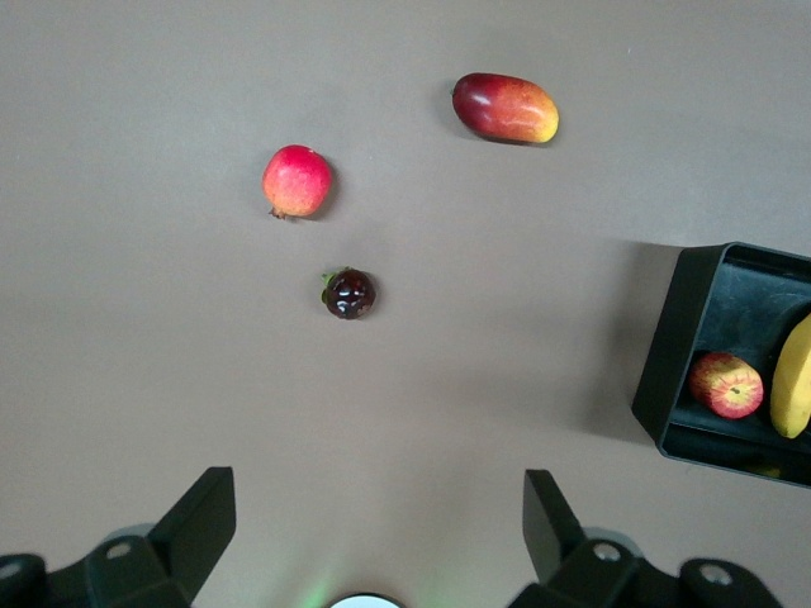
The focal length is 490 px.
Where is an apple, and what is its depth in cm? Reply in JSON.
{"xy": [726, 386], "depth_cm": 55.7}
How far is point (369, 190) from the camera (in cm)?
59.7
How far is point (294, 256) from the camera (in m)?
0.61
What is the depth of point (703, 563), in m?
0.10
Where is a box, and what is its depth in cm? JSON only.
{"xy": [672, 347], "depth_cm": 56.2}
